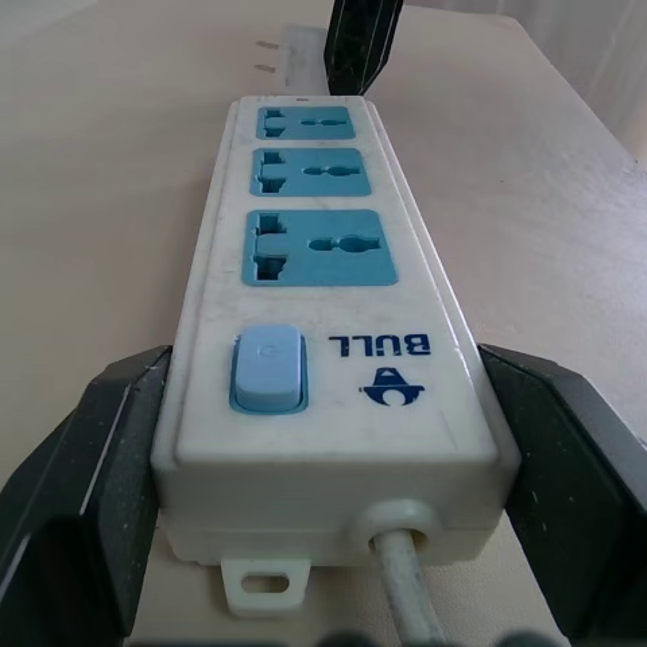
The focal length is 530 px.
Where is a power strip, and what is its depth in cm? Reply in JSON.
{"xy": [330, 418], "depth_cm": 8.2}
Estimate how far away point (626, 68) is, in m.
0.949
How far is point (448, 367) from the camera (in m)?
0.090
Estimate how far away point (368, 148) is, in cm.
16.7
